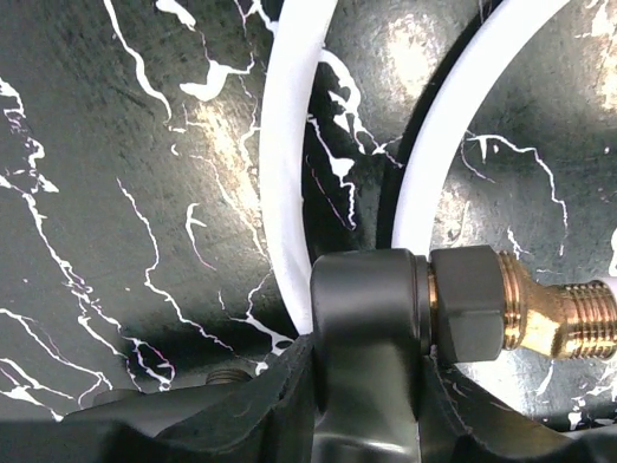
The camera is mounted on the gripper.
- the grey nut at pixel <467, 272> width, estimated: 15 millimeters
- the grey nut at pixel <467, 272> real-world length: 27 millimeters
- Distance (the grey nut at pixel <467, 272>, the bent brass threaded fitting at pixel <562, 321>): 28 millimeters
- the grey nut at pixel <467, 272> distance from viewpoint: 107 millimeters
